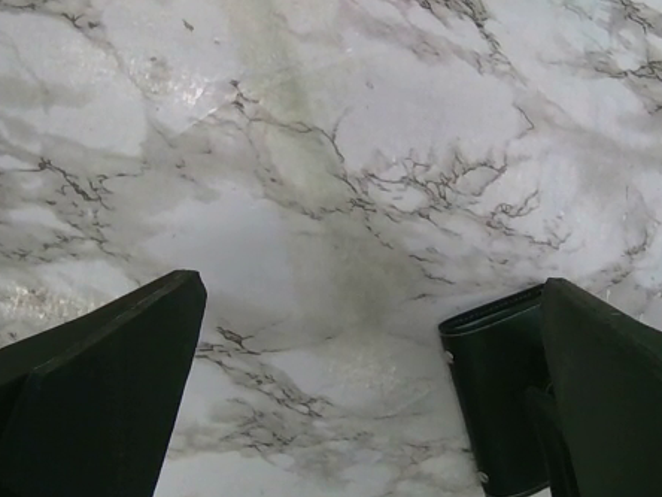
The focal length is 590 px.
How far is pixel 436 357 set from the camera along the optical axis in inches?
12.48

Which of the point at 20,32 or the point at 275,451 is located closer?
the point at 20,32

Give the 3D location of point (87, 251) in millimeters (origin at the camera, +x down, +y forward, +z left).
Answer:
(1, 282, 112)

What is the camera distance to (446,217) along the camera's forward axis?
0.31m

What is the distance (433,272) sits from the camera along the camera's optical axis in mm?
310

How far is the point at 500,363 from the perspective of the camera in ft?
0.98

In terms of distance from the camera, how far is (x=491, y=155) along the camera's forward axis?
1.008 feet

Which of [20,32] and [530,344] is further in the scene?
[530,344]

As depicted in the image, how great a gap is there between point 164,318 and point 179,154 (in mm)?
168

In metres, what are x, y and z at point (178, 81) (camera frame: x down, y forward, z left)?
(-0.078, 0.278, 0.071)

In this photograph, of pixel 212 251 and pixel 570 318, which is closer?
pixel 570 318

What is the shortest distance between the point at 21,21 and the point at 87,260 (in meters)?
0.11

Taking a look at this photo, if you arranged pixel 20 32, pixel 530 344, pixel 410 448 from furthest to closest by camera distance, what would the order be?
pixel 410 448, pixel 530 344, pixel 20 32

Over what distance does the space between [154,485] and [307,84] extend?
0.21 m

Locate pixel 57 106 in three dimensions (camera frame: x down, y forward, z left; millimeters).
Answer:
(-64, 272, 122)

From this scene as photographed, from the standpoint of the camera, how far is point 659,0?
1.019 feet

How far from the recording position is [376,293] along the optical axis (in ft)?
1.01

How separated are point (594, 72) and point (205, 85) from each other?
21.0 centimetres

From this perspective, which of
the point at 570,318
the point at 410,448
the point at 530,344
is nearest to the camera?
the point at 570,318

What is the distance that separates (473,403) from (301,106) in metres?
0.18

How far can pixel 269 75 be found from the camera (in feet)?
0.93

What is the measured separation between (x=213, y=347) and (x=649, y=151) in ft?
0.87

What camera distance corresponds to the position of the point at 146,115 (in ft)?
0.91
